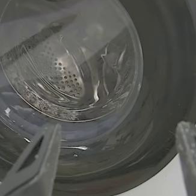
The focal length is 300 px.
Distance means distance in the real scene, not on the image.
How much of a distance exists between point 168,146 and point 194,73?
0.128 m

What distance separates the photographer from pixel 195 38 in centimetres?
40.8

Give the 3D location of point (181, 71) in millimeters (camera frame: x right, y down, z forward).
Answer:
(123, -40, 438)

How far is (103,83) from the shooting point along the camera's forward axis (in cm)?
54.4

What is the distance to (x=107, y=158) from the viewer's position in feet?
1.723

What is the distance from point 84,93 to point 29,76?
0.362ft

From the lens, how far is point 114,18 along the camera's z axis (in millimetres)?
482

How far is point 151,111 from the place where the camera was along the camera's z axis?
1.583ft

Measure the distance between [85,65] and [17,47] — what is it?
128mm

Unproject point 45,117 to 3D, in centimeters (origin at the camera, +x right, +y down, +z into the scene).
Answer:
(-10.5, 3.8, 58.6)

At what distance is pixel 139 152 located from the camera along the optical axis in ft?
1.646

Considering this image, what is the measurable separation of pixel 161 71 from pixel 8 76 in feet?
0.961

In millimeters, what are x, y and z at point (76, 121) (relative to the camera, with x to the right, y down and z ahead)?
(-44, 44, 574)

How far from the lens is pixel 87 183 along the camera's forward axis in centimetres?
54.2

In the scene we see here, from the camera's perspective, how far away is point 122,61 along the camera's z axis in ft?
1.668

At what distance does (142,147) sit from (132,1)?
234mm

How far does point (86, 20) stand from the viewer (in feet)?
1.660

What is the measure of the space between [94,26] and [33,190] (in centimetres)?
44.5
